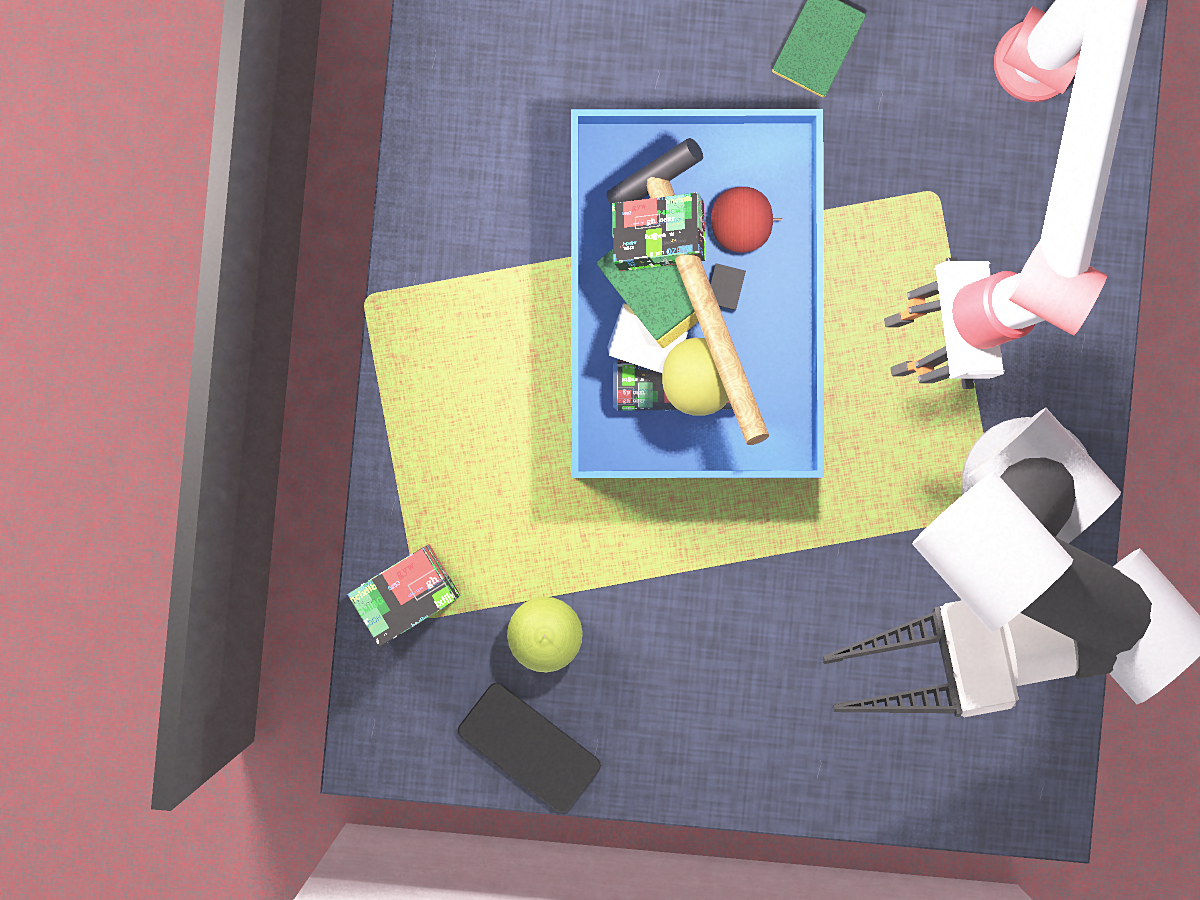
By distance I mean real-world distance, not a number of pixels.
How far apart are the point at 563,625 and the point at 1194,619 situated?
2.191 feet

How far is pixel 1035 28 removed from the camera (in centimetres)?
469.2

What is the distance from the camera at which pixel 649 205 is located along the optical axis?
4.805 meters

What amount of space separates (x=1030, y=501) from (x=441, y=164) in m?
0.784

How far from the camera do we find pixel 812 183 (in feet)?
16.065

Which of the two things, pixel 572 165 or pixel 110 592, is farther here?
pixel 110 592

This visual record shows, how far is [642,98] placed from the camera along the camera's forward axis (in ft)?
16.156

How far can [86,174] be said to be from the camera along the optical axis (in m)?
5.783

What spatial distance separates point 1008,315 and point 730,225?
1.718ft

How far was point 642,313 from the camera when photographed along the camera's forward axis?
480.3 cm

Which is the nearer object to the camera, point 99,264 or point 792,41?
point 792,41

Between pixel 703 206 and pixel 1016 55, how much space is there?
0.357 m

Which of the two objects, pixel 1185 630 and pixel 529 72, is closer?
pixel 1185 630

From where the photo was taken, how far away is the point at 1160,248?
578.3 cm

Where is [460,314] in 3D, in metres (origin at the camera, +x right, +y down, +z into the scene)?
(-0.147, -0.143, 4.924)

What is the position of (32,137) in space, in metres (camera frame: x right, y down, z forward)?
(-0.704, -0.388, 5.783)

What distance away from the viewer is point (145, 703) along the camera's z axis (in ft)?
18.972
